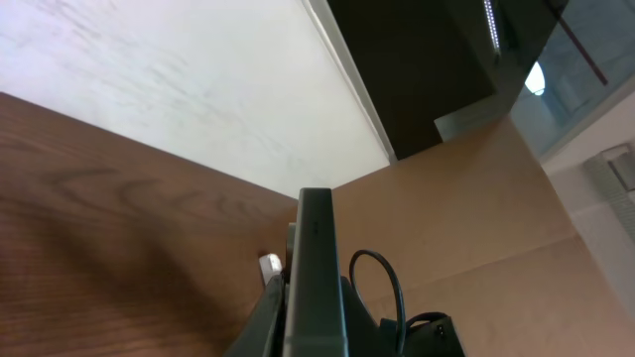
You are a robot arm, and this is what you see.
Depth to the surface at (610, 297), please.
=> It's roughly 832 mm from the lens.
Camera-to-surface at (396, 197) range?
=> Somewhere near 1105 mm.
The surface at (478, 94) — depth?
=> Close to 895 mm.
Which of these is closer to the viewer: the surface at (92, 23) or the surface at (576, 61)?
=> The surface at (92, 23) sits closer.
